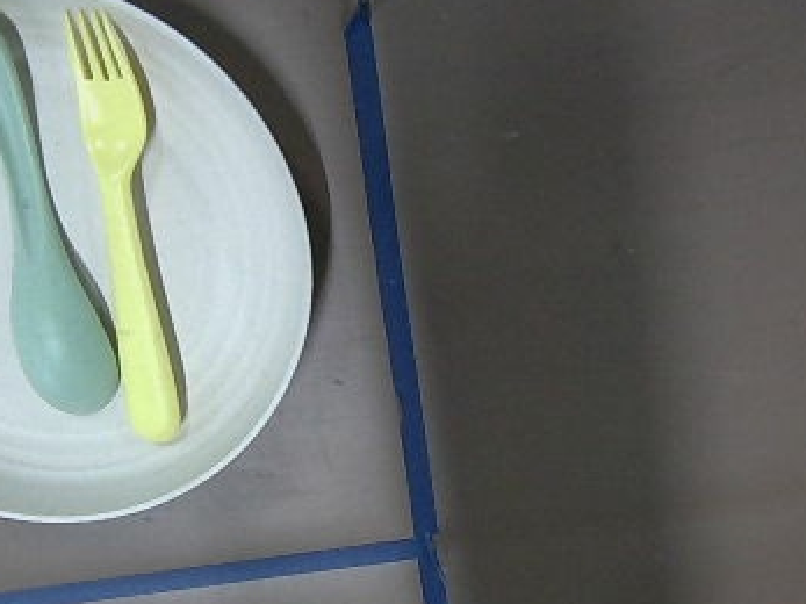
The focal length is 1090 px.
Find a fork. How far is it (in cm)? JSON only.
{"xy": [112, 112], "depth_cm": 38.9}
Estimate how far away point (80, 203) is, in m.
0.412
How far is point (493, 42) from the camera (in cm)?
39.5
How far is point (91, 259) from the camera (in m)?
0.421
